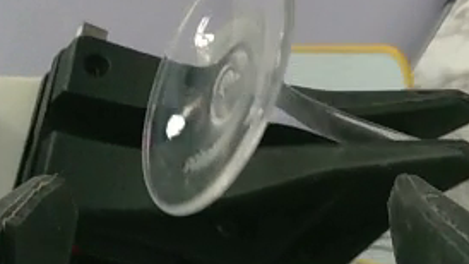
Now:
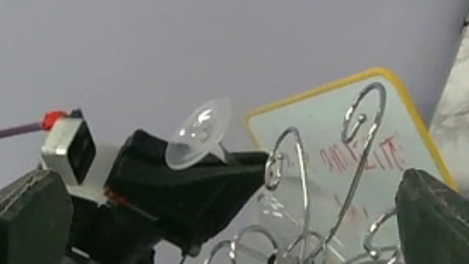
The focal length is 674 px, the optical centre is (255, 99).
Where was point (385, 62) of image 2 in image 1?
[369, 22]
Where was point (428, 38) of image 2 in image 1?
[412, 6]
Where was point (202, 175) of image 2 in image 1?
moved
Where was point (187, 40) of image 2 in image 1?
out of view
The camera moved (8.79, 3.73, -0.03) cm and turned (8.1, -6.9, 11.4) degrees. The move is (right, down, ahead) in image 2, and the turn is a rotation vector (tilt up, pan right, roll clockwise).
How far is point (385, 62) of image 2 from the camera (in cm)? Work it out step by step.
In image 1: (369, 22)
Lens distortion: small
Corrected for the turn = (369, 22) rotated by (-8.1, 6.9, -11.4) degrees = (444, 87)
Disparity in x = 444 - 385 = 59 px
Pixels from centre = 444 - 255 = 189 px
Depth = (focal length * move right - pixels from centre * move ahead) / disparity = (674 * 8.79 - 189 * (-0.03)) / 59 = (5924.46 - (-5.67)) / 59 = 5930.13 / 59 = 100.5 cm
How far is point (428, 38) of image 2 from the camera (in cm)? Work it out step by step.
In image 1: (412, 6)
Lens distortion: small
Corrected for the turn = (412, 6) rotated by (-8.1, 6.9, -11.4) degrees = (485, 62)
Disparity in x = 485 - 428 = 57 px
Pixels from centre = 485 - 255 = 230 px
Depth = (focal length * move right - pixels from centre * move ahead) / disparity = (674 * 8.79 - 230 * (-0.03)) / 57 = (5924.46 - (-6.9)) / 57 = 5931.36 / 57 = 104.1 cm
